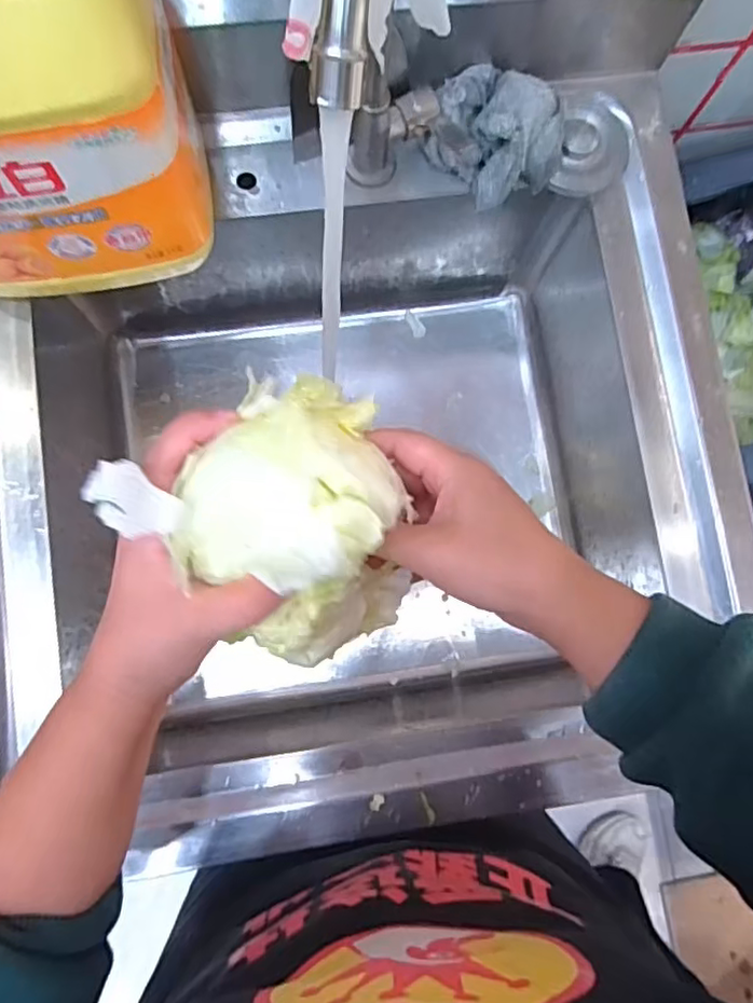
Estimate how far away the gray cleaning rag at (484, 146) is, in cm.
51.6
